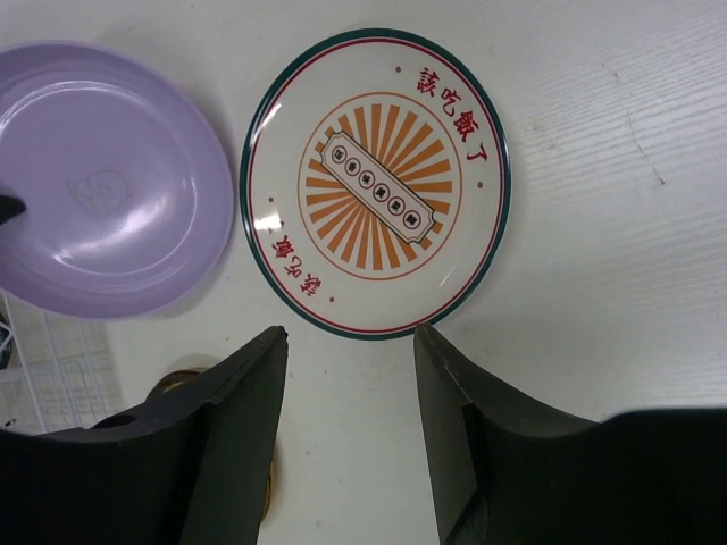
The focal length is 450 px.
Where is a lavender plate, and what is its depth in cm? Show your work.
Location: (108, 182)
Opposite edges: (117, 53), (117, 317)
Size in the image = 317 - 53 = 264 px
Real size ≈ 19.4 cm
Depth = focal length × real size / size in the image = 450 × 19.4 / 264 = 33.1 cm
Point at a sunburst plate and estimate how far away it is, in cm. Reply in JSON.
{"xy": [375, 182], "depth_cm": 27.0}
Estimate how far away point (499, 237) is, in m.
0.230
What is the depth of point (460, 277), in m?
0.248
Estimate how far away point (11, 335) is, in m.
0.532
